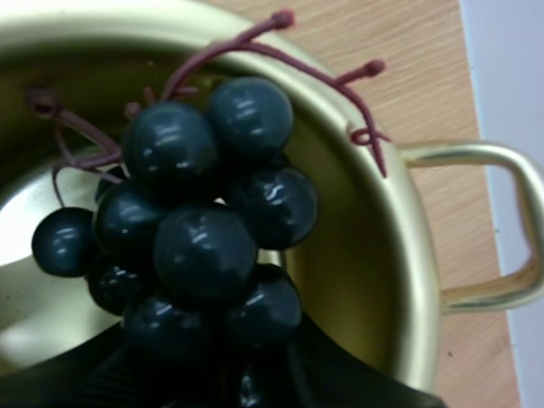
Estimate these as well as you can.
[request] Depth to point column 533, row 94, please. [centimetres]
[reply] roughly 22.8 cm
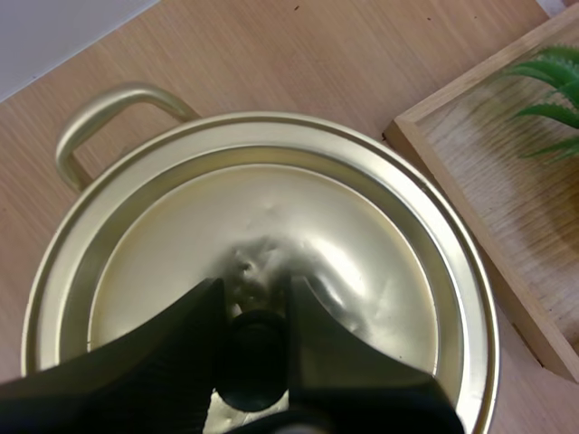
[request] Depth to point column 550, row 35, please. [centimetres]
[reply] roughly 18.5 cm
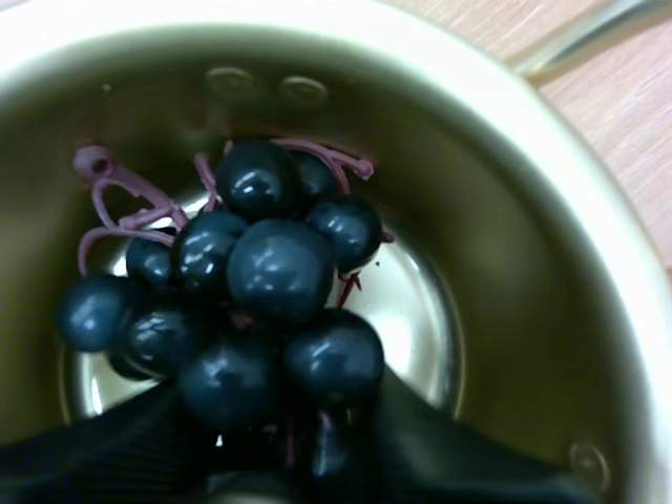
[request] Depth to point column 226, row 229, please. [centimetres]
[reply] roughly 9.2 cm
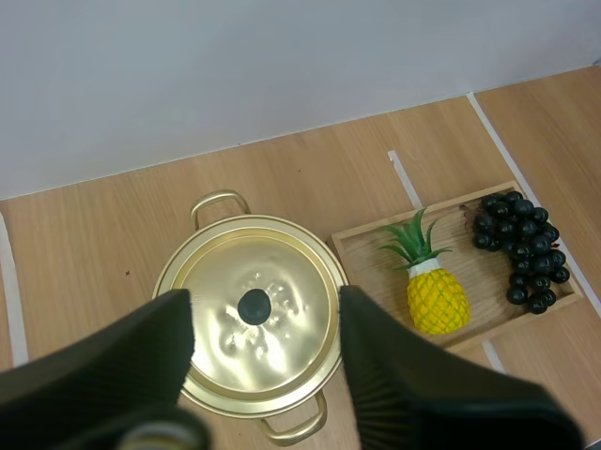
[request] Depth to point column 485, row 359, please. [centimetres]
[reply] roughly 40.1 cm
